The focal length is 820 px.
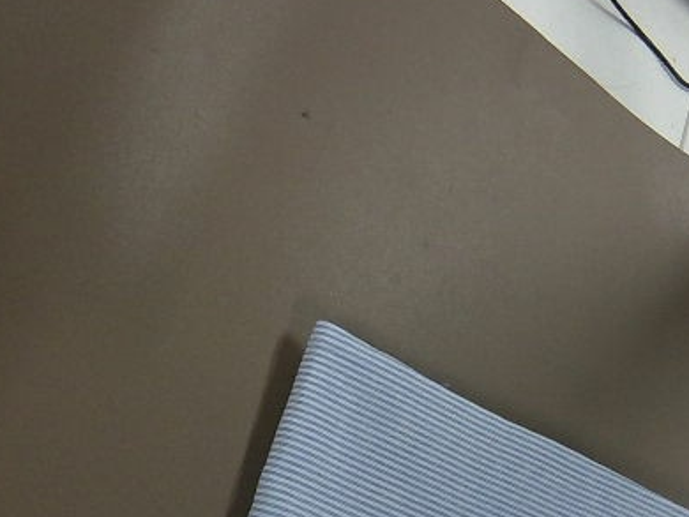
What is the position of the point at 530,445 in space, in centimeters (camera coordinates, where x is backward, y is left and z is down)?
(-33.8, -7.8, 7.8)

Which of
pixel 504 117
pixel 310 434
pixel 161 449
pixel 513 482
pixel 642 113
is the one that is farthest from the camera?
pixel 642 113

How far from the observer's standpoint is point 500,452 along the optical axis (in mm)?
329

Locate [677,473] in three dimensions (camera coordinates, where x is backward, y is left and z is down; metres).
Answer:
(-0.380, -0.157, 0.101)

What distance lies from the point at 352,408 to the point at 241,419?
0.045 metres

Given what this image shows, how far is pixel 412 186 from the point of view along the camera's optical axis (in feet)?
1.127

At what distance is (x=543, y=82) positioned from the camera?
1.305 ft

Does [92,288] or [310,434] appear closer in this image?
[92,288]

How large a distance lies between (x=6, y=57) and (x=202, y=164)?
0.234 feet

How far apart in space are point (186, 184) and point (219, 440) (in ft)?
0.296

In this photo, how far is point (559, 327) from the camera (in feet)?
1.198

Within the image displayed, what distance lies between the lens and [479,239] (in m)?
0.355

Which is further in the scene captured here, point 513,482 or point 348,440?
point 513,482

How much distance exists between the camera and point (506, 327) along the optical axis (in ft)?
1.148

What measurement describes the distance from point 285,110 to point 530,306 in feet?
0.446

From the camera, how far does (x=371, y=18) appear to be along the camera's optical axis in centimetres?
35.4

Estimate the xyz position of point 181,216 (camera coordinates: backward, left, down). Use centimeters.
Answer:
(-28.8, 5.7, -1.5)

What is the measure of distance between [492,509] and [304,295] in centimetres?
11.5

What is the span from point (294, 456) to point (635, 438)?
0.175 meters

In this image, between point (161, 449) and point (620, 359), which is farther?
point (620, 359)

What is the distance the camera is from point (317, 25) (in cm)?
33.9

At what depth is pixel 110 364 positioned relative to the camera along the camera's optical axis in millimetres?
262

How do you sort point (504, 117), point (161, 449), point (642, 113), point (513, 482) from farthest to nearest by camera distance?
point (642, 113)
point (504, 117)
point (513, 482)
point (161, 449)
